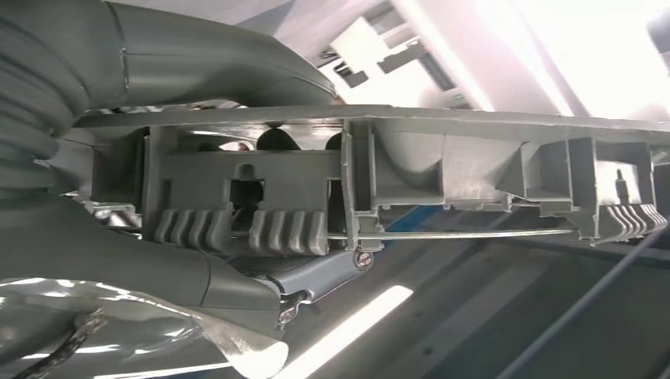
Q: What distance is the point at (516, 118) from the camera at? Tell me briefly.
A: Measured from the camera, the point at (516, 118) is 4 inches away.
